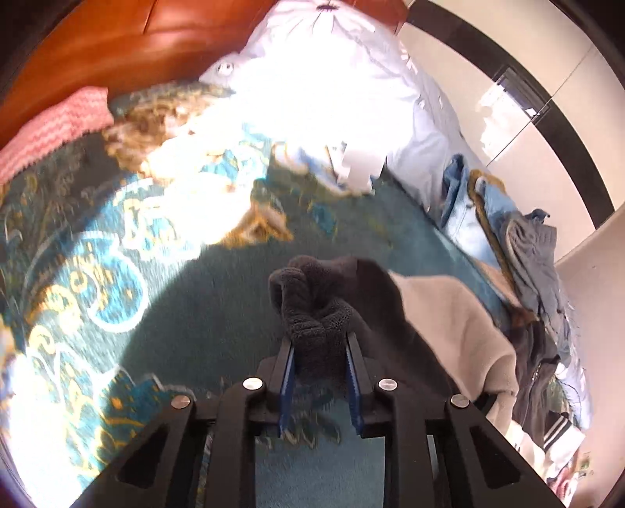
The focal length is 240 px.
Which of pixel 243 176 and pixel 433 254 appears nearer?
pixel 243 176

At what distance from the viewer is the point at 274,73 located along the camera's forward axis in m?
0.32

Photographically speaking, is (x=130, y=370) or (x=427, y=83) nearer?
(x=130, y=370)

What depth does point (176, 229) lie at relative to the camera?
0.18 m

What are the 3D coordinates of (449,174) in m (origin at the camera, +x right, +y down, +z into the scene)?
(0.229, -0.173, 0.341)

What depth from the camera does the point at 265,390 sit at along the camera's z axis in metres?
0.08

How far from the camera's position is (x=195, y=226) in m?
0.20

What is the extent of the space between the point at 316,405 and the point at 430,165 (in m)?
0.39

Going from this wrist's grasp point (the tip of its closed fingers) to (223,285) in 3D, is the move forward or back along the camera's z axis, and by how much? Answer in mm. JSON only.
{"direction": "forward", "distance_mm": 49}

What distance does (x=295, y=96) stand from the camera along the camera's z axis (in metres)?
0.33

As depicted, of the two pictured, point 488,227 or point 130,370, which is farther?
point 488,227

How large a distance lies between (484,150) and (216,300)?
5.868ft

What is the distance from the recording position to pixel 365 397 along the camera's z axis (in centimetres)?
7.2

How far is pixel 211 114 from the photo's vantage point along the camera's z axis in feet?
0.93

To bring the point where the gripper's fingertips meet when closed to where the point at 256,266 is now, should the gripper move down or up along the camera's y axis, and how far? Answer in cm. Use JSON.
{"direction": "up", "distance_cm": 4.1}

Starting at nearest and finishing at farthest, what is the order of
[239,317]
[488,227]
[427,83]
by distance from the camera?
[239,317] → [488,227] → [427,83]

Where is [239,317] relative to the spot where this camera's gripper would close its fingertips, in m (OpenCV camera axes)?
(-0.058, -0.002, 0.042)

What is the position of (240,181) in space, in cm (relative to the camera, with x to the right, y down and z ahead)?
(-8.6, -10.6, 24.7)

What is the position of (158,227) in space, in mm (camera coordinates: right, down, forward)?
(-140, -42, 176)

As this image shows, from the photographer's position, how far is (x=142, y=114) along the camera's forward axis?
22.8 centimetres

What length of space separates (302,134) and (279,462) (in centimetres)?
41.6

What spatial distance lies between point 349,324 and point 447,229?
0.32 meters

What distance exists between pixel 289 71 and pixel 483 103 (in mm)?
1483

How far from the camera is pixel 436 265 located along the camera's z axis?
1.096 ft

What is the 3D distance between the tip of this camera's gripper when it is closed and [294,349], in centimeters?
2.5

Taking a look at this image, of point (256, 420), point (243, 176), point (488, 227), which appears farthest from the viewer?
point (488, 227)

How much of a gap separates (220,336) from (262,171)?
0.20 m
